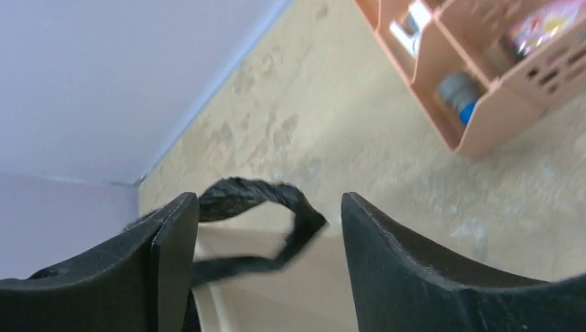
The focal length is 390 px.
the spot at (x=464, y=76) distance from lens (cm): 34.7
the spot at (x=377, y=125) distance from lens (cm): 44.7
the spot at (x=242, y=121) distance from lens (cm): 66.2
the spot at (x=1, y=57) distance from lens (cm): 58.8
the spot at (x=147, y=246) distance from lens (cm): 9.2
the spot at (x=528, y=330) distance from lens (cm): 4.8
